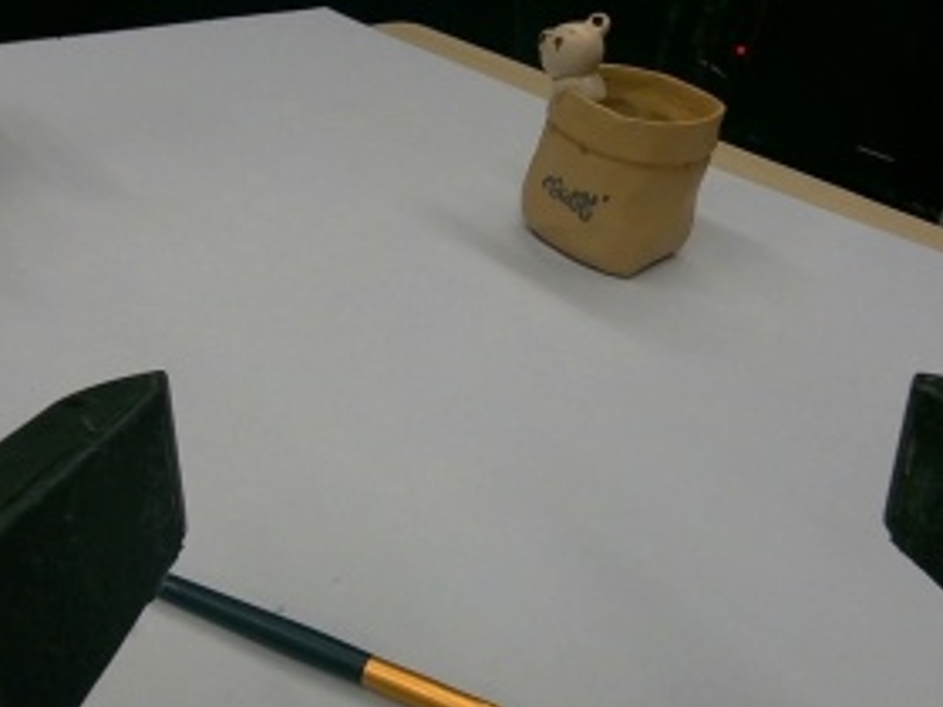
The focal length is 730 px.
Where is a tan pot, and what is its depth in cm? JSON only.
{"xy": [628, 146], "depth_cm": 31.1}
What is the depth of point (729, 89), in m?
1.996
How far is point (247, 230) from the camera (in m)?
0.358
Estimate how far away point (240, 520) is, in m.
0.222
